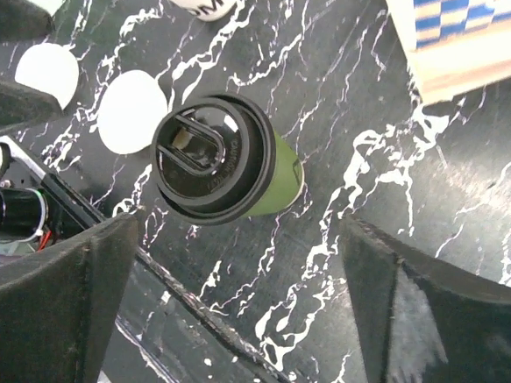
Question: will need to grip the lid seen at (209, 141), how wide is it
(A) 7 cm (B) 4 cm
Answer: A

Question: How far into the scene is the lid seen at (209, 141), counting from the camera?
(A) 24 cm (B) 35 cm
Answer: A

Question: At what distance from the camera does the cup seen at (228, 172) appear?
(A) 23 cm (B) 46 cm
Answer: A

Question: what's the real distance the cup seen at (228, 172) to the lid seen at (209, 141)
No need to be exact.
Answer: 2 cm

